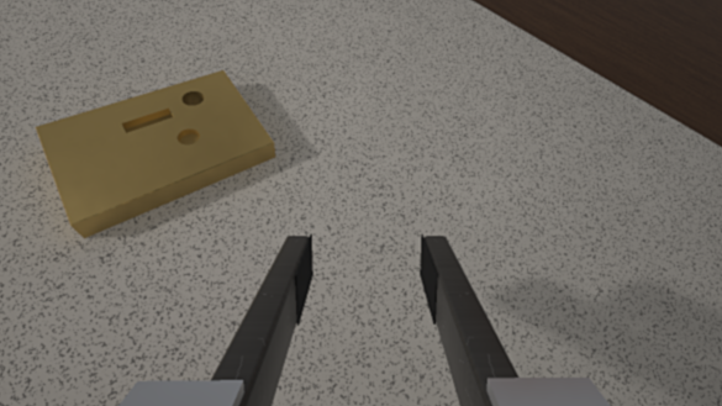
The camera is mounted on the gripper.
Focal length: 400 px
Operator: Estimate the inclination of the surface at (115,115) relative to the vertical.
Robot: About 90°.
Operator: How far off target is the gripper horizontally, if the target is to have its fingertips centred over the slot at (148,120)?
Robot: About 15 centimeters.
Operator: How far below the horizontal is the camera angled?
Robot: About 58°.
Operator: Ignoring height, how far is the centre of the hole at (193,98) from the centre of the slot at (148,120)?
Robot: About 3 centimeters.
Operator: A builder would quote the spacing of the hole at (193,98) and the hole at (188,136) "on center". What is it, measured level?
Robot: About 3 centimeters.
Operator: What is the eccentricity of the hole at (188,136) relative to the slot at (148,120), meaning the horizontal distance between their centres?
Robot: About 3 centimeters.
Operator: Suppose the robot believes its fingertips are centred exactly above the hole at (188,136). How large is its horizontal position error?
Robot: About 13 centimeters.
